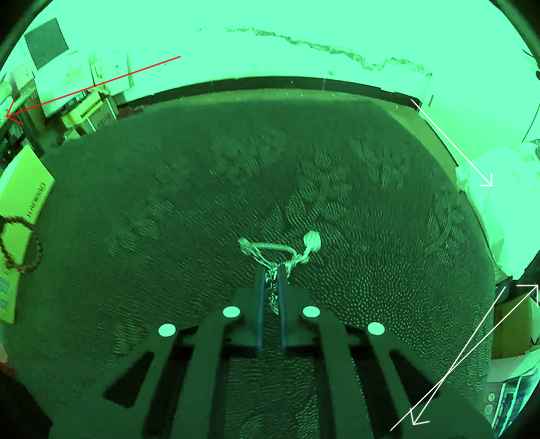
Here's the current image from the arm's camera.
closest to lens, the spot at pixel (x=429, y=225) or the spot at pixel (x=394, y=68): the spot at pixel (x=429, y=225)
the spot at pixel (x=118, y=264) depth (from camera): 15.0 cm
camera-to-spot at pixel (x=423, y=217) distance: 16.6 cm
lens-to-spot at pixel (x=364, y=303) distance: 13.0 cm
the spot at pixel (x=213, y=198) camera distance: 18.4 cm
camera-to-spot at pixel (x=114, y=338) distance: 11.4 cm
